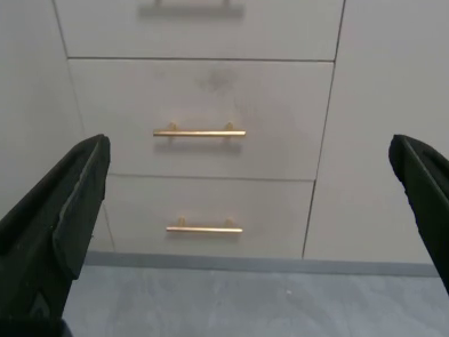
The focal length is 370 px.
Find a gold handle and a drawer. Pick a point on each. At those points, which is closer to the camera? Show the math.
Gold handle: at (171, 131), depth ~ 59.6 cm
Drawer: at (273, 21), depth ~ 49.7 cm
Compare the depths: 49.7 < 59.6
Answer: drawer
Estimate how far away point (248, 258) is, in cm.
82.0
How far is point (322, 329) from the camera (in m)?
0.76
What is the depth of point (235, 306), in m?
0.77
